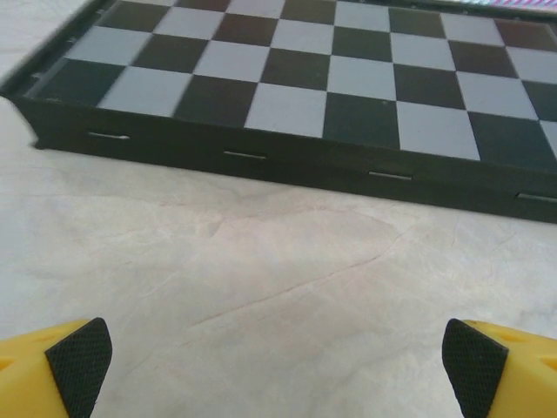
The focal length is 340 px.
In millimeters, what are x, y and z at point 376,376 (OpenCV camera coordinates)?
(44, 71, 145)

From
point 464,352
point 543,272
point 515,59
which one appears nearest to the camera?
point 464,352

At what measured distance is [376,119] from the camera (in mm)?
183

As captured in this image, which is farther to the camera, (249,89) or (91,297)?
(249,89)

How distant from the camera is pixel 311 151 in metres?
0.180

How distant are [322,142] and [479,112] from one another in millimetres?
95

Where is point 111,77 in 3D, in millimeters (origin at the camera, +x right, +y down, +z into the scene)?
(-93, -76, 196)

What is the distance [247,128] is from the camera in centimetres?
17.5

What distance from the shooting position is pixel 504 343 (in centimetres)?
7.2

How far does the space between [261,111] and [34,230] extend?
0.137 metres

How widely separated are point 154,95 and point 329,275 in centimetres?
13.5

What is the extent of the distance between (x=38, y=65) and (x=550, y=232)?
1.026 ft

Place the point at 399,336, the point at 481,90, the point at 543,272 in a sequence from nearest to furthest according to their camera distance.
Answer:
the point at 399,336
the point at 543,272
the point at 481,90

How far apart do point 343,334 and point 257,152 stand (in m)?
0.102

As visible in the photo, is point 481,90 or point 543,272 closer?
point 543,272

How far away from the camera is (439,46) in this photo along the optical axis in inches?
9.14

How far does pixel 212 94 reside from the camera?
0.625 ft

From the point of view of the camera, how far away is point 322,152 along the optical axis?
180 mm

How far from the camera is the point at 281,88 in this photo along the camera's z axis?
0.196m

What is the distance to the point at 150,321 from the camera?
15.5 cm

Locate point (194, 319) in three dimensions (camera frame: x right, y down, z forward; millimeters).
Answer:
(-36, 50, 156)

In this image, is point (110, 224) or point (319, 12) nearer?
point (110, 224)

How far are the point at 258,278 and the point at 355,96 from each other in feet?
0.380
